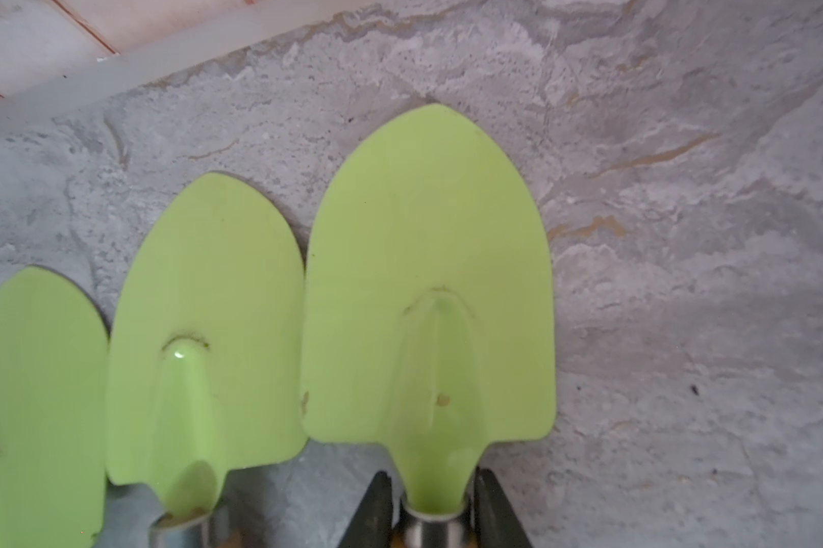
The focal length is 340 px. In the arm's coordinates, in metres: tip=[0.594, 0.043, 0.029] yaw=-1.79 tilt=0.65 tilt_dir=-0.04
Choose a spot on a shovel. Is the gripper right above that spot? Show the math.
Shovel: at (36, 332)
Spot straight below the gripper: (439, 490)
Gap right in the image ≈ -0.141 m
Gap up in the image ≈ 0.040 m
Image right, in the arm's axes = (cos(yaw), sin(yaw)) = (cos(-1.79), sin(-1.79)) = (-0.217, -0.976)
Image up, in the arm's axes = (-sin(yaw), cos(yaw)) = (0.976, -0.217)
Move = gap right × image right + gap up × image up = -0.141 × (-0.217, -0.976) + 0.040 × (0.976, -0.217) = (0.070, 0.129) m
Goal = tip + move = (0.594, 0.043) + (0.070, 0.129) = (0.664, 0.172) m
Distance to move = √(0.070² + 0.129²) = 0.147 m
Lined up (within 0.02 m)? 0.147 ≥ 0.02, so no
